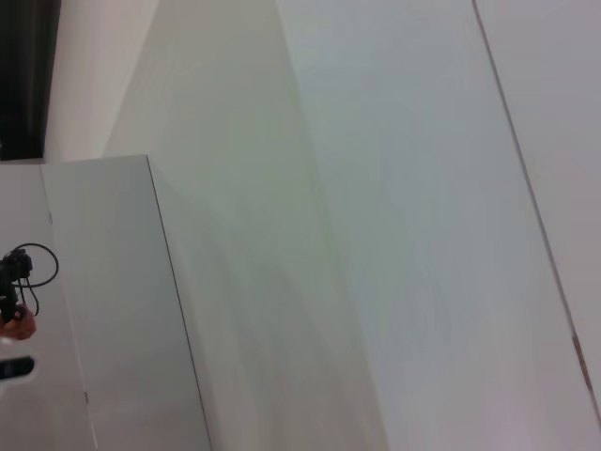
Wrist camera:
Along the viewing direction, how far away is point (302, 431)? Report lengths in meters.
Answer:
1.09
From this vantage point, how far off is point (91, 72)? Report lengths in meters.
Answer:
2.38
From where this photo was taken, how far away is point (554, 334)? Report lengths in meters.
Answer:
0.52
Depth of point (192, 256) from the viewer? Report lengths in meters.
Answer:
1.56
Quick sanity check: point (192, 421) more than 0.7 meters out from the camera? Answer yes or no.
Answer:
Yes.
